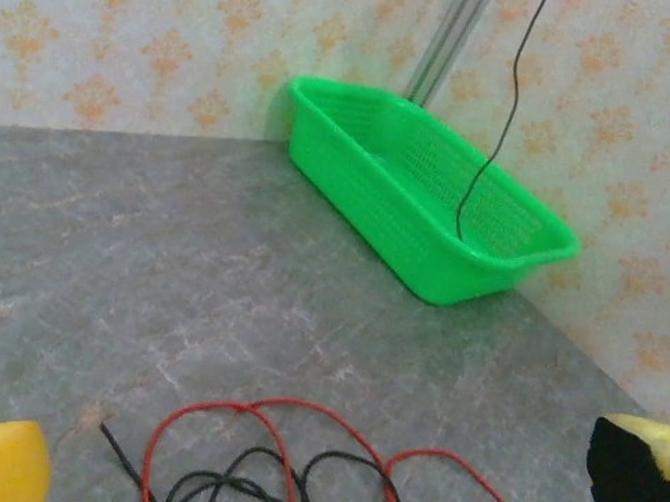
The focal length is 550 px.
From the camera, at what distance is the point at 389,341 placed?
52.1cm

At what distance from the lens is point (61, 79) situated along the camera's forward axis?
1.734 feet

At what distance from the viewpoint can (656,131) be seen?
0.653 metres

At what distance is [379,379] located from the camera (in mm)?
474

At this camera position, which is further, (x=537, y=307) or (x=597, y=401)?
(x=537, y=307)

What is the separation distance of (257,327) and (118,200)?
0.186 metres

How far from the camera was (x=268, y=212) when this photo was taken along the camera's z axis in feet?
1.988

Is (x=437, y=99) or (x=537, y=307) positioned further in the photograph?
(x=437, y=99)

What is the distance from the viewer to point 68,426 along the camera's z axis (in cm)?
32.0

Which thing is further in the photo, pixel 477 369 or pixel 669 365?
pixel 669 365

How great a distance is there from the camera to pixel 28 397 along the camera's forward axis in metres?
0.323

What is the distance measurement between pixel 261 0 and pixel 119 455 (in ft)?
1.641

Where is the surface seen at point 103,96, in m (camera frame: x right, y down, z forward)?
(-0.247, -0.165, 0.566)

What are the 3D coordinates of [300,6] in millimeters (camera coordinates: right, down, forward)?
(-41, -292, 644)

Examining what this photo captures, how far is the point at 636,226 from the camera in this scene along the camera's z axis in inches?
26.69

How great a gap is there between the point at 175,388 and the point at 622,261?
571 mm

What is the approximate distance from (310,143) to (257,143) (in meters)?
0.093
